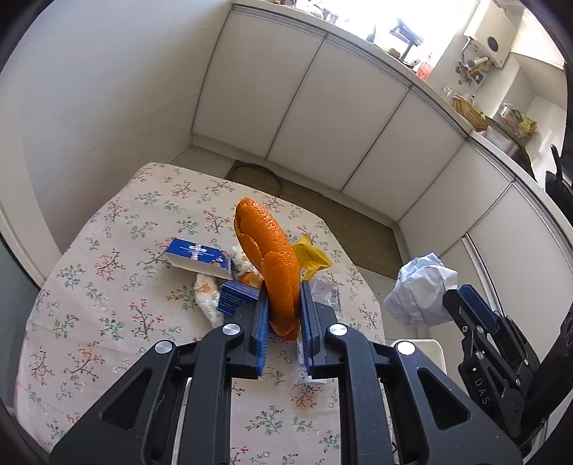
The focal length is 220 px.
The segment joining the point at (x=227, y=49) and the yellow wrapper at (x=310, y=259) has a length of 88.0 centimetres.
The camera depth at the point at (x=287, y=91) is 76.2 centimetres.
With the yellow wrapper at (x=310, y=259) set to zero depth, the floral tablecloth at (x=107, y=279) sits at -14.7 centimetres.
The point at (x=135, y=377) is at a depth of 4.4 centimetres.
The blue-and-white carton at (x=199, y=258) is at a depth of 29.9 centimetres.
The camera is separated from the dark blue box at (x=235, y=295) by 26.1 centimetres.
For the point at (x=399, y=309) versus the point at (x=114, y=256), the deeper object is the point at (x=114, y=256).
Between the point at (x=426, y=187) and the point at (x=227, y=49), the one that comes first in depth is the point at (x=227, y=49).
